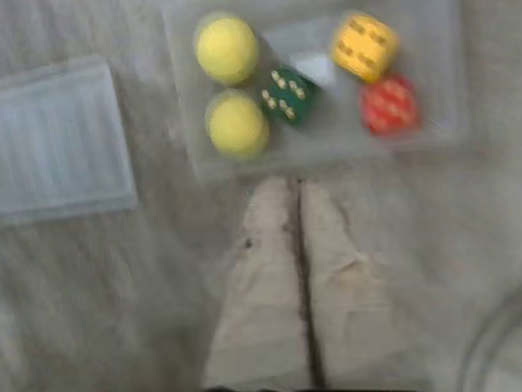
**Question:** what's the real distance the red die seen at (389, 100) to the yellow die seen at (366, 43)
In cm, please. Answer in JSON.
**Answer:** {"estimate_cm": 5.6}

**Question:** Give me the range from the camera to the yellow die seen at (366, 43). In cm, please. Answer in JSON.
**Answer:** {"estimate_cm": 37.9}

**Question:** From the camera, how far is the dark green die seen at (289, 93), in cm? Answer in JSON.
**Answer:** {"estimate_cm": 41.0}

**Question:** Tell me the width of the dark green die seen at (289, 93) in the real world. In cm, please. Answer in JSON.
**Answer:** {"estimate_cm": 4.9}

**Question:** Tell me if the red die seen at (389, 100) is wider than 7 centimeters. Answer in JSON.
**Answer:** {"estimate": false}

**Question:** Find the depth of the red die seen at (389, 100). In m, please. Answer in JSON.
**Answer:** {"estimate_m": 0.384}

